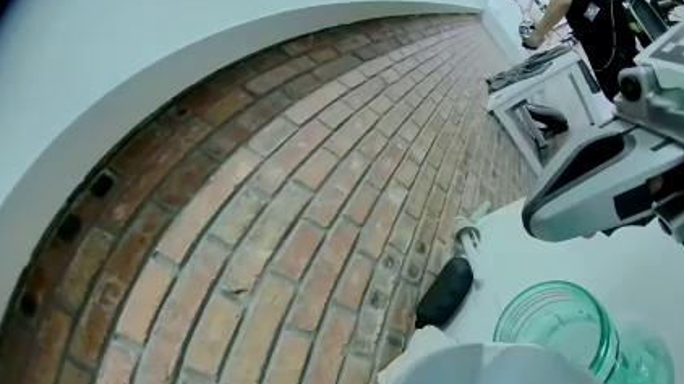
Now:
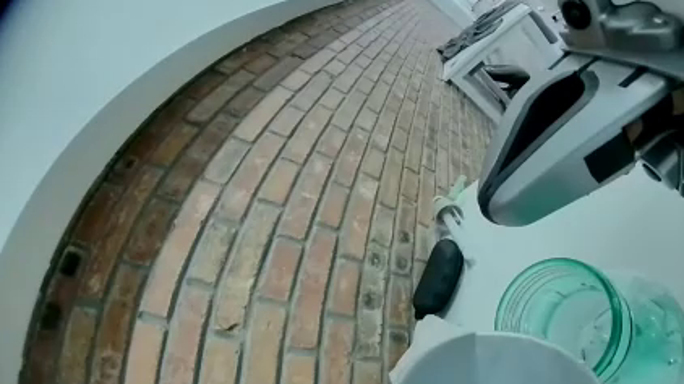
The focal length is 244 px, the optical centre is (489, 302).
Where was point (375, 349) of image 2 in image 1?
[370, 347]
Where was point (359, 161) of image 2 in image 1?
[394, 168]
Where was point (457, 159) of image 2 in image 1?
[485, 186]
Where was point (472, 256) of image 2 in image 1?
[481, 278]
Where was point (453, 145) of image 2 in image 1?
[483, 172]
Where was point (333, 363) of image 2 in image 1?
[326, 351]
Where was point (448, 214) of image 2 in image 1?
[466, 235]
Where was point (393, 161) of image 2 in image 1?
[425, 175]
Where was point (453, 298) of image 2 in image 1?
[455, 314]
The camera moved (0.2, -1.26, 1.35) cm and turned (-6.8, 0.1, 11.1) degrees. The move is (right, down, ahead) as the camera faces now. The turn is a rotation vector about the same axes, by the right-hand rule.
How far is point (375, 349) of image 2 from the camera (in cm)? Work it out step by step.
Match in image 1: (370, 347)
Lens distortion: too large to triangulate
Depth by eye ≈ 43.3 cm
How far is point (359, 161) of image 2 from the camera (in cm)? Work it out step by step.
Match in image 1: (394, 168)
Lens distortion: too large to triangulate
Depth by eye ≈ 52.7 cm
